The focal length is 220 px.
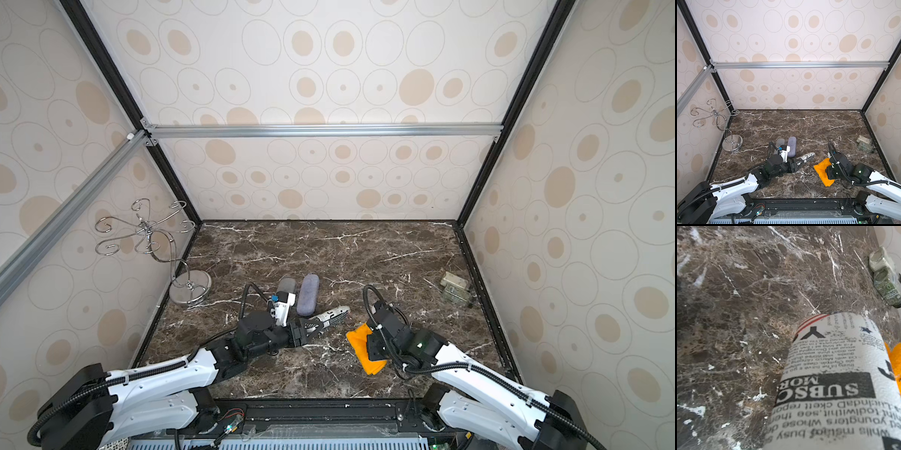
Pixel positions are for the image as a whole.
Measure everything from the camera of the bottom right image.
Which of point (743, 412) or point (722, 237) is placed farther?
point (722, 237)

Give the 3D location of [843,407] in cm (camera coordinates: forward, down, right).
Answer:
(8.2, 2.5, 2.1)

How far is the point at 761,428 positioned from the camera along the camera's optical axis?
22.4 centimetres

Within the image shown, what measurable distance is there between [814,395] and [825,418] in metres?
0.011

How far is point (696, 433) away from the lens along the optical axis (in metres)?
0.191

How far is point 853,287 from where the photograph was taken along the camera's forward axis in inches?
16.97

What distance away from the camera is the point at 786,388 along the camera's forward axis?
97 mm

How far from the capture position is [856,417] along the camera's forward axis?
0.254 feet

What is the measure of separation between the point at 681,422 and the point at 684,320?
7.7 cm

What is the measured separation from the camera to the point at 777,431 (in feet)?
0.273

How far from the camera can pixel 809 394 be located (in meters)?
0.090

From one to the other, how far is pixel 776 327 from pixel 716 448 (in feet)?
0.427

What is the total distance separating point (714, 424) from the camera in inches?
7.88

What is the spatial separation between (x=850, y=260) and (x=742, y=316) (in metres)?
0.300

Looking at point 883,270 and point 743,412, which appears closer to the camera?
point 743,412

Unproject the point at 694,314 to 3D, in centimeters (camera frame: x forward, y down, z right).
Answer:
(21.5, -1.9, -7.8)

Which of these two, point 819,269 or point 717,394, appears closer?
point 717,394
